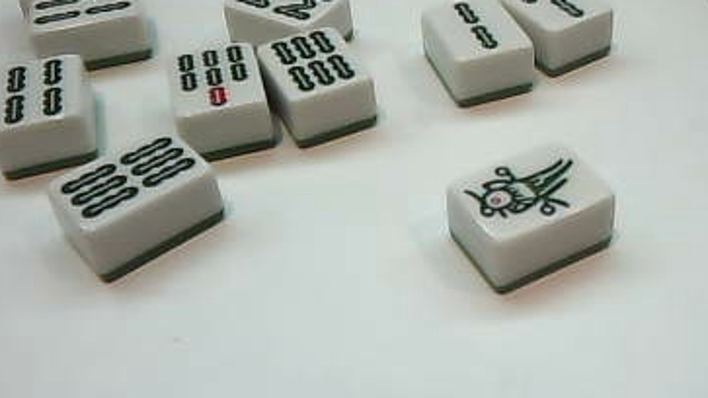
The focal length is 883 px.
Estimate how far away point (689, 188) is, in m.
0.301
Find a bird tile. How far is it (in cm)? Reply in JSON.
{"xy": [533, 219], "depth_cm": 26.0}
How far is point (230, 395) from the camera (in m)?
0.243
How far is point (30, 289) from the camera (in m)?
0.276
